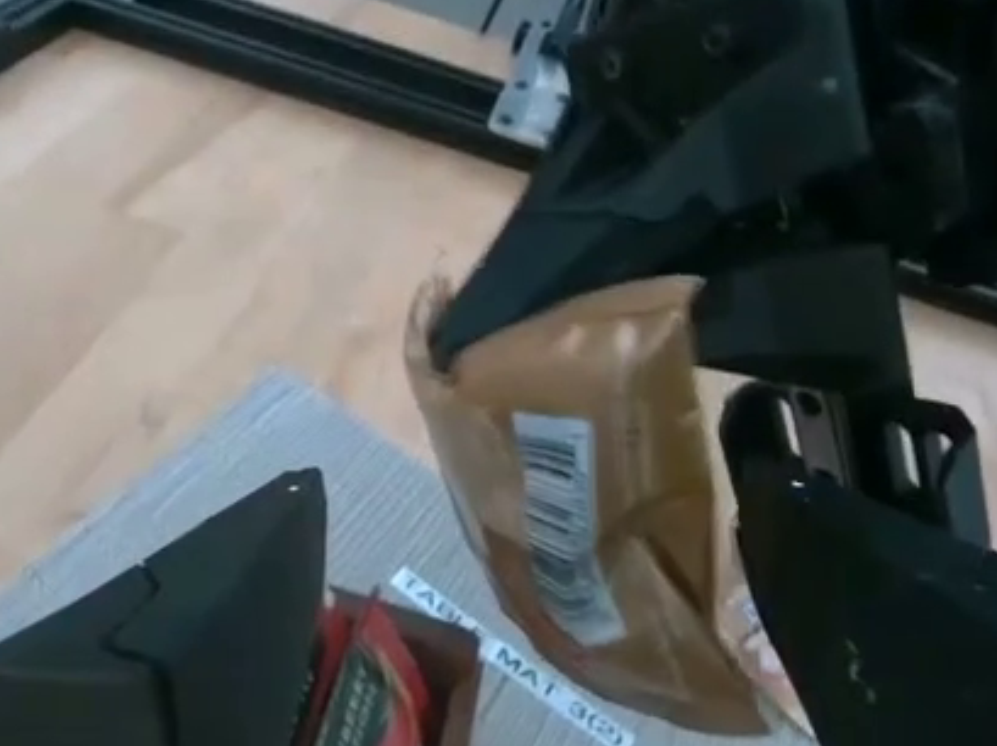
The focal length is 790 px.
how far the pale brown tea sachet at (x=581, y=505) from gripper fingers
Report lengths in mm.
9 mm

